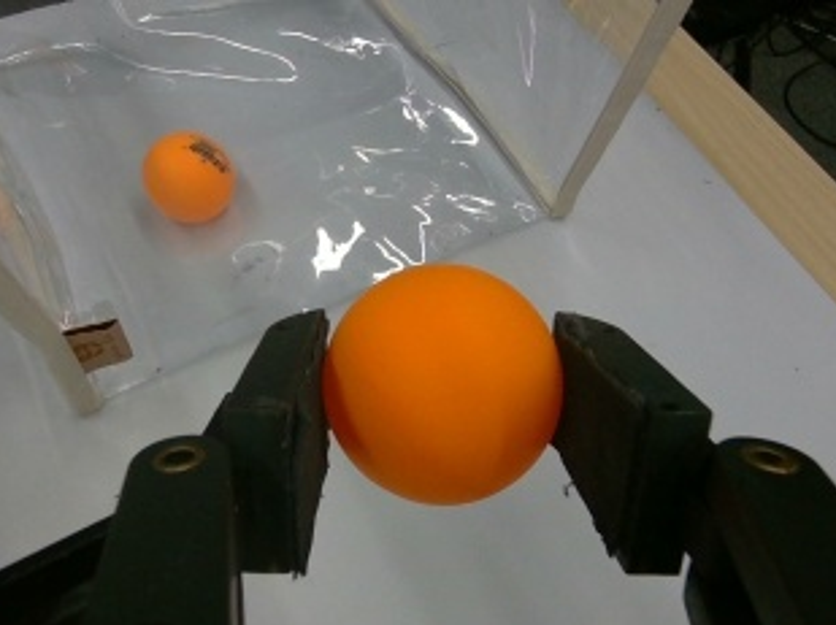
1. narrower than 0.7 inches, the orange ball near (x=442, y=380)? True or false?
false
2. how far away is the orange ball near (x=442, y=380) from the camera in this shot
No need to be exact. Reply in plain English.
From the look of it, the orange ball near (x=442, y=380) is 3 inches from the camera.
